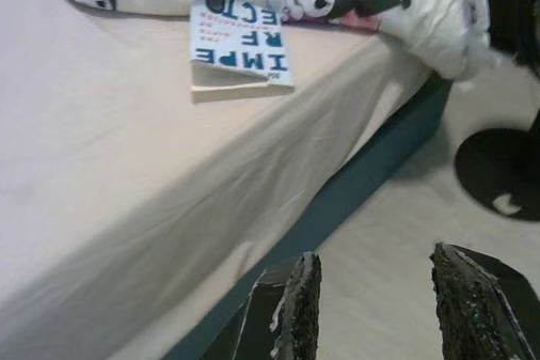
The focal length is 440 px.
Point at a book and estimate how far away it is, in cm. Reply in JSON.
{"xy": [238, 51], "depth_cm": 65.1}
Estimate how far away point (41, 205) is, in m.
0.513
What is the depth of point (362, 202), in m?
1.004
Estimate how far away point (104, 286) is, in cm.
51.8
